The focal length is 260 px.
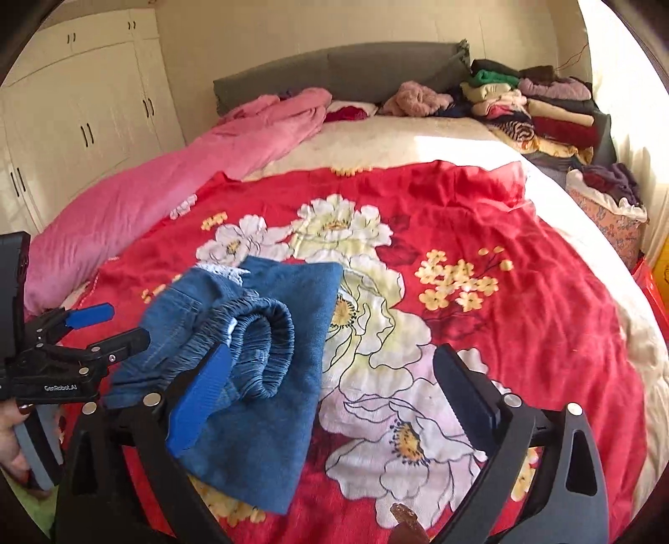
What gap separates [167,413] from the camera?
0.060 meters

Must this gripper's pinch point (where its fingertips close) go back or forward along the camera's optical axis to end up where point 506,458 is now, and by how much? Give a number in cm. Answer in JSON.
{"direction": "back", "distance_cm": 8.9}

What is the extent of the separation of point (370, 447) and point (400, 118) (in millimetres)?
1544

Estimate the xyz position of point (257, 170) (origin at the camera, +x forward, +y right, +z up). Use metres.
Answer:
(0.755, -0.240, 0.335)

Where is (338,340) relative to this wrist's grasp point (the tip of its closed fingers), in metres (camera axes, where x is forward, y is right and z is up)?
(0.088, 0.004, -0.020)

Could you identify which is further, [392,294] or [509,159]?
[509,159]

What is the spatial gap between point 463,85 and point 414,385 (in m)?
1.979

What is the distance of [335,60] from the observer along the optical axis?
144.9 cm

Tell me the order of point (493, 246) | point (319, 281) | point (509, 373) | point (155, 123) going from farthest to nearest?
1. point (155, 123)
2. point (493, 246)
3. point (319, 281)
4. point (509, 373)

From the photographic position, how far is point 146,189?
1.647 ft

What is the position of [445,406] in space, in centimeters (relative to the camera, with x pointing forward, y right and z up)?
(15.1, 7.9, -9.2)

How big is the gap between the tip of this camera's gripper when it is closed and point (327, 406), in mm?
69

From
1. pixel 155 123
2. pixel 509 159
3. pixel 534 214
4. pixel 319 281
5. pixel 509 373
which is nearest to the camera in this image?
pixel 509 373

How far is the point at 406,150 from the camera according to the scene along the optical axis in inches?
27.12

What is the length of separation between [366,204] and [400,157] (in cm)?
35.6

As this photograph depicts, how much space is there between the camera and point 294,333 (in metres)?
0.202

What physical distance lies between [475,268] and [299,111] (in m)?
1.390

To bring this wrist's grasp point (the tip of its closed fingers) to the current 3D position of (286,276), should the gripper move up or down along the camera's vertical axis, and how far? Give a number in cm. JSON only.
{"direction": "up", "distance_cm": 3.5}

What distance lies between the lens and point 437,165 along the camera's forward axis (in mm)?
375

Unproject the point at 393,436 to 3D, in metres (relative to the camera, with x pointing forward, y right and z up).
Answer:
(0.142, 0.040, -0.107)

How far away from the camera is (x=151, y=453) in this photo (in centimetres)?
4.2

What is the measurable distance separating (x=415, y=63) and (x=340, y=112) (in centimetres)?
73.7

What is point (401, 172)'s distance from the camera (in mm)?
394

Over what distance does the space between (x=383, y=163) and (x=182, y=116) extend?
2791 mm

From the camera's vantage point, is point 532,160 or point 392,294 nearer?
point 392,294

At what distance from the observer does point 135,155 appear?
177.3 centimetres

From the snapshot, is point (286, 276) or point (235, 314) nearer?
point (235, 314)
